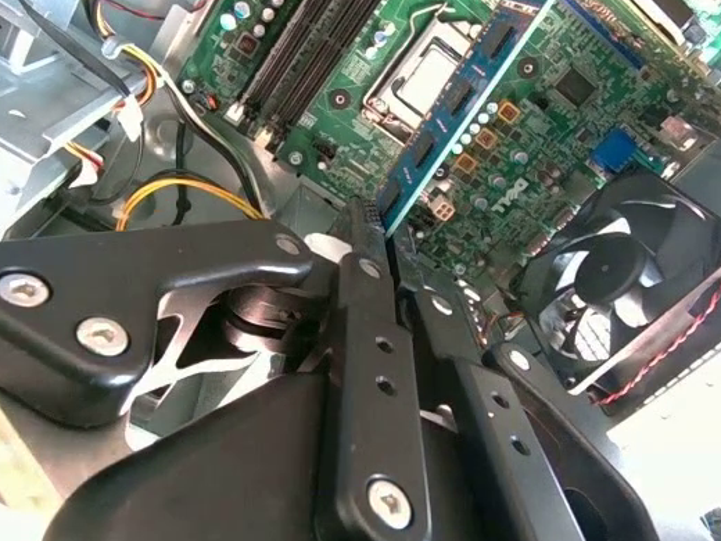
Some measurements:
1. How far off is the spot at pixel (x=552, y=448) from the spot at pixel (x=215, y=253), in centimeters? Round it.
Taking depth into account, the spot at pixel (x=215, y=253) and the spot at pixel (x=552, y=448) are 8 centimeters apart.
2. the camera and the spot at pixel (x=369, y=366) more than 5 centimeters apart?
Yes
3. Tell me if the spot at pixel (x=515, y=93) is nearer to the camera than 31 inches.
Yes
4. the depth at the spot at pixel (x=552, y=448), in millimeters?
Along the camera's viewing axis, the spot at pixel (x=552, y=448) is 109 millimeters out.
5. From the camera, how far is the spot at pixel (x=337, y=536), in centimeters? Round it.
The spot at pixel (x=337, y=536) appears at a camera distance of 6 centimeters.
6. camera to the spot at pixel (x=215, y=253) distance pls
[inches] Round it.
Measured from the camera, the spot at pixel (x=215, y=253) is 4 inches away.
